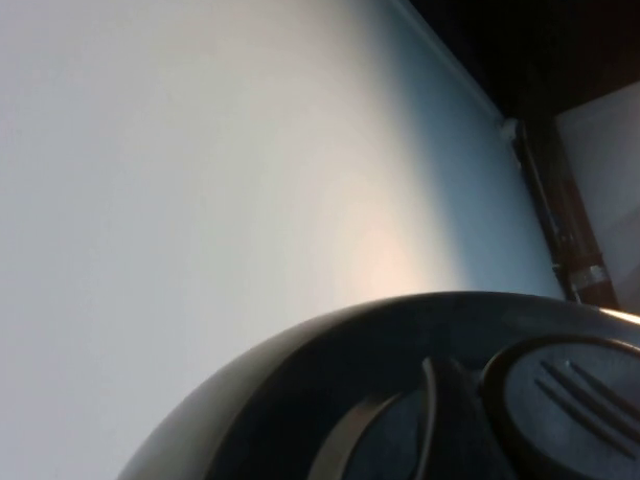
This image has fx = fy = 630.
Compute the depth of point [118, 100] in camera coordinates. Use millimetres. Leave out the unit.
478
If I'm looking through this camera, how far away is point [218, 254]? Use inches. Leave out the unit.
19.8
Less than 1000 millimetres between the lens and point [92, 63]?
Yep
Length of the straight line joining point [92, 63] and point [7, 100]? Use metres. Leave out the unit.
0.089
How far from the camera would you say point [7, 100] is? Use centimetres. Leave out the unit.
39.8
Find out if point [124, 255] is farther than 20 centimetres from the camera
Yep
